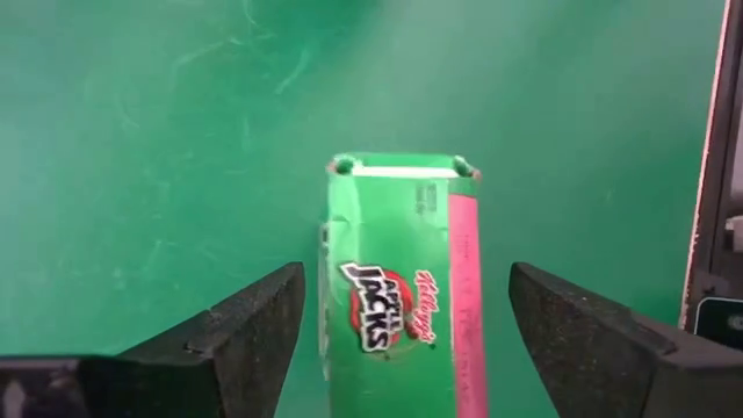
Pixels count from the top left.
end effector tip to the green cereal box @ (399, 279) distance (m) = 0.020
